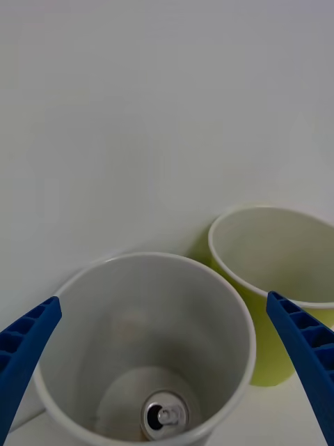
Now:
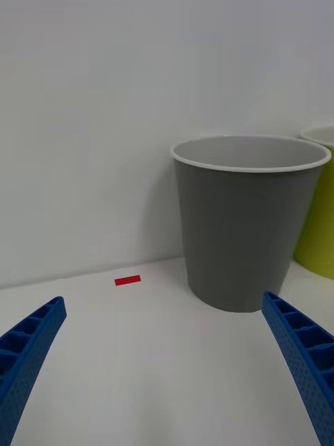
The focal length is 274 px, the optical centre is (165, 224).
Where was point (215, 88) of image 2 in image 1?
[94, 211]
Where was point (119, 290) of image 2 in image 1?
out of view
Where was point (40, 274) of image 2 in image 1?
out of view
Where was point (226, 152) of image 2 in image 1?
[122, 279]
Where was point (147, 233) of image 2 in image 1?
[28, 389]
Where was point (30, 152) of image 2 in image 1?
out of view
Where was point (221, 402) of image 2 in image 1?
out of view
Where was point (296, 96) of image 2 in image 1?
[200, 192]
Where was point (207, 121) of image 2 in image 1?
[90, 250]
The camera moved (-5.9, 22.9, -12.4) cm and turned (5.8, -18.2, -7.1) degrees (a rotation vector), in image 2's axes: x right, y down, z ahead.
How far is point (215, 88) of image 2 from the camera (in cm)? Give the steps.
In image 1: (94, 211)
Lens distortion: small
Without the rotation = (94, 211) rotated by (-5.8, 18.2, 7.1) degrees = (183, 236)
Disparity in y = 236 - 88 = 148 px
Pixels from centre = 236 - 224 = 12 px
Depth = (focal length * move down - pixels from centre * move ahead) / disparity = (274 * 22.9 - 12 * (-12.4)) / 148 = (6274.6 - (-148.8)) / 148 = 6423.4 / 148 = 43.4 cm
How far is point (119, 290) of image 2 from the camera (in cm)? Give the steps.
In image 1: out of view, so can't triangulate
Depth by eye: about 46.6 cm
